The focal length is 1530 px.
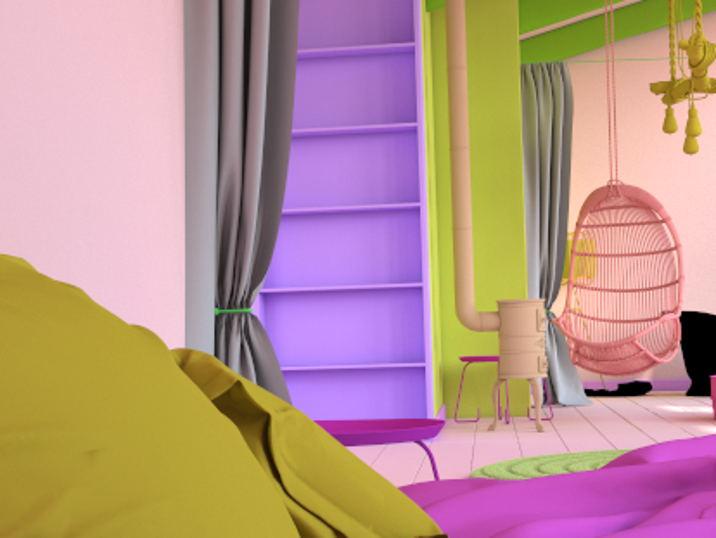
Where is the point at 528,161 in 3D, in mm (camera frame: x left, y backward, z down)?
(-1367, -12585, -861)

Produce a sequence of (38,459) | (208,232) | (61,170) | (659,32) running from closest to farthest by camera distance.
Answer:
1. (38,459)
2. (61,170)
3. (208,232)
4. (659,32)

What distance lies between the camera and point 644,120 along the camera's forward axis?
1440 centimetres

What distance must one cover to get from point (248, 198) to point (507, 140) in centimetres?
689

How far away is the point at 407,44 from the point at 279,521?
24.9 ft

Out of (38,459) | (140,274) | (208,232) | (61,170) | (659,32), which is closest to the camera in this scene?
(38,459)

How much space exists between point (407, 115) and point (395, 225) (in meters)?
0.67

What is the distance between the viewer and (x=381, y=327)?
931cm

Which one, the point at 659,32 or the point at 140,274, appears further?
the point at 659,32

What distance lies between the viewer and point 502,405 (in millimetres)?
11181

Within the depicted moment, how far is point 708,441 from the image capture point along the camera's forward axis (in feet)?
9.29

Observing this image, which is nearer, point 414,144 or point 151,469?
point 151,469

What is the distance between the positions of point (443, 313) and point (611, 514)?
28.7ft

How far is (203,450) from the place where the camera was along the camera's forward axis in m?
1.61

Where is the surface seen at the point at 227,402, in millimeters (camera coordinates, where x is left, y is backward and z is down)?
(178, -2080, 182)

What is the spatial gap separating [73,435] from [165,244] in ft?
9.00

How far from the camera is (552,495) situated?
2466 millimetres

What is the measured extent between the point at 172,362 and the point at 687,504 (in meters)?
0.94

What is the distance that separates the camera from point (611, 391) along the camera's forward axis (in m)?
13.9

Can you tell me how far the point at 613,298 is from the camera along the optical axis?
14370mm

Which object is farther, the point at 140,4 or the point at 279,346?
the point at 279,346

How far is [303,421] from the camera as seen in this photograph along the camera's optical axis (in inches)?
86.2

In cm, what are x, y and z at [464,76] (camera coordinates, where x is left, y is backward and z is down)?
(-67, -985, -121)
